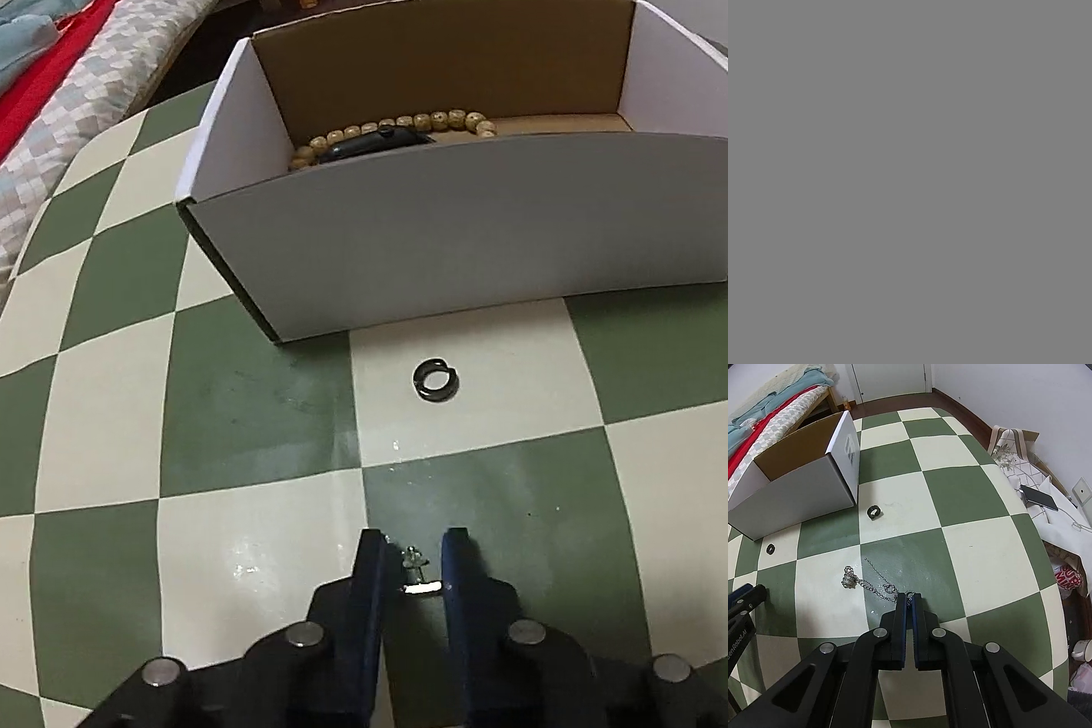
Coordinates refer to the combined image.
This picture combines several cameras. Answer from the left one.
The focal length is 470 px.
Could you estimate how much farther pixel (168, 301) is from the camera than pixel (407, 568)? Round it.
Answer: roughly 7 cm
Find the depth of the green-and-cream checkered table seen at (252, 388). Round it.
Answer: roughly 17 cm
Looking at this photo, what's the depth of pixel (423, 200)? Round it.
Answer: roughly 12 cm
